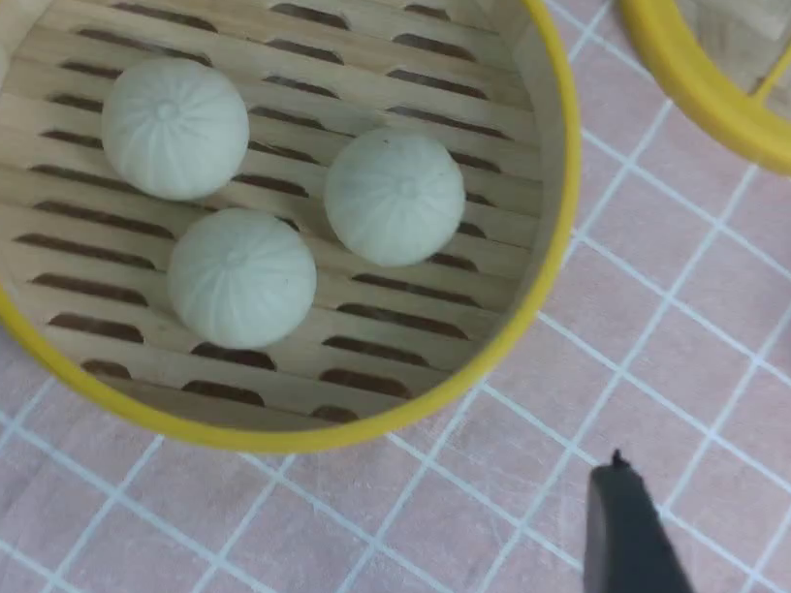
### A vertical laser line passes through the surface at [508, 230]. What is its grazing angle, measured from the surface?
77 degrees

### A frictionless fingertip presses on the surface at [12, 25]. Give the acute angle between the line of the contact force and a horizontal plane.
19 degrees

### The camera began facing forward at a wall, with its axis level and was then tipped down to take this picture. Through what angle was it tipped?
81 degrees

